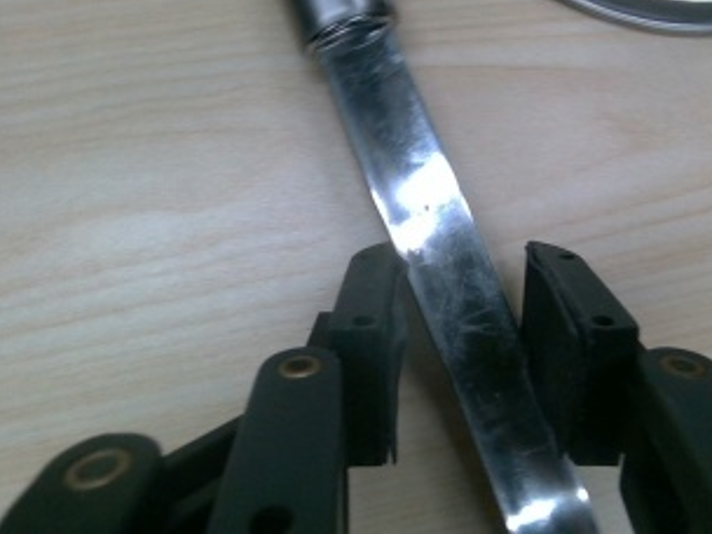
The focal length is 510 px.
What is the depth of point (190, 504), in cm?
5.9
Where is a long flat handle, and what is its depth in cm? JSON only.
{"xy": [450, 279], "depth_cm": 9.3}
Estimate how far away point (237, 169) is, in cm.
11.5
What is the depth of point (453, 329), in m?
0.092
